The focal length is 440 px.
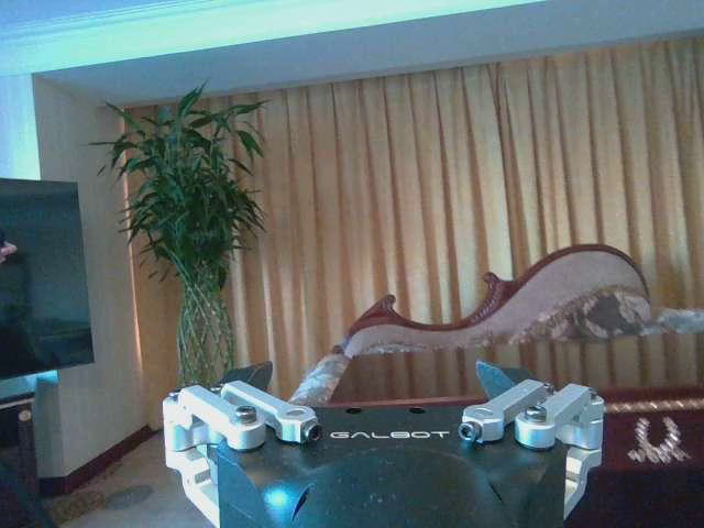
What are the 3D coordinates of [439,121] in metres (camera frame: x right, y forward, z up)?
(0.579, 2.906, 0.993)

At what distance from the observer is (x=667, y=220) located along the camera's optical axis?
2.790m

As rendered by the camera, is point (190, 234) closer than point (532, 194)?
Yes

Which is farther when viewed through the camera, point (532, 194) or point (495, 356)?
point (532, 194)

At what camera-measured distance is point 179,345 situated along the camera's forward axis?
230.4 centimetres

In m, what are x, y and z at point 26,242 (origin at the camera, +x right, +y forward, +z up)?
(-1.576, 2.074, 0.128)

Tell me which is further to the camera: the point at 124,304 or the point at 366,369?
the point at 124,304

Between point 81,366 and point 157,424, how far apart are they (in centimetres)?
62.8

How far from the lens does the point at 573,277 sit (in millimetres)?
2260

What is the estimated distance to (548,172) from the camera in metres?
2.868

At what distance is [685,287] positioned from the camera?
2766mm

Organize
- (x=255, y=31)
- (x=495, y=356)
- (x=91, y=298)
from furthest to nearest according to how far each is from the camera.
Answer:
(x=91, y=298), (x=255, y=31), (x=495, y=356)

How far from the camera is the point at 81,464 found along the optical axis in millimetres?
2414

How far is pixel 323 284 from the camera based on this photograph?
2971 millimetres

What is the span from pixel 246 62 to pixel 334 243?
122.4 centimetres

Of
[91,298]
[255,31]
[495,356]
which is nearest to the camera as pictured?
[495,356]

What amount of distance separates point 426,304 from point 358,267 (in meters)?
0.519

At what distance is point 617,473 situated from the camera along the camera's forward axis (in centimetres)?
77.4

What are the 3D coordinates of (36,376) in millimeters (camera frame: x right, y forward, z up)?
(-1681, 2281, -573)

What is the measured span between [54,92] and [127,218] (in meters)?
0.835

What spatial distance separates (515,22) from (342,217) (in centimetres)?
149.5

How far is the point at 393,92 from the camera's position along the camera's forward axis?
115.53 inches

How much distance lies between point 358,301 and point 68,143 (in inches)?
79.22
